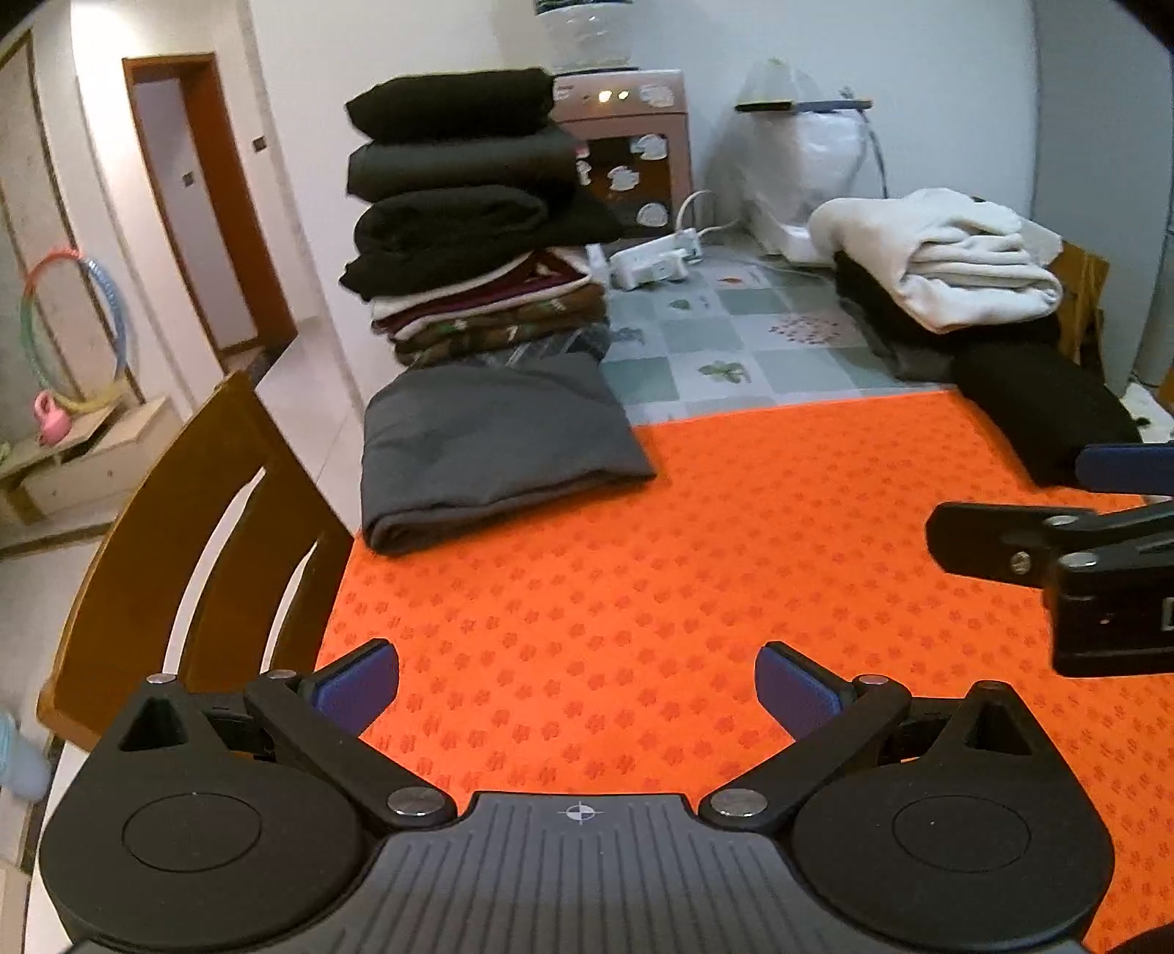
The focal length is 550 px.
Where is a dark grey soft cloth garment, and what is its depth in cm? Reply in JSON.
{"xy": [462, 448], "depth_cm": 44.2}
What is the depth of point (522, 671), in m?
0.335
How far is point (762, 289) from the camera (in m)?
0.742
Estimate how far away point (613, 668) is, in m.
0.329
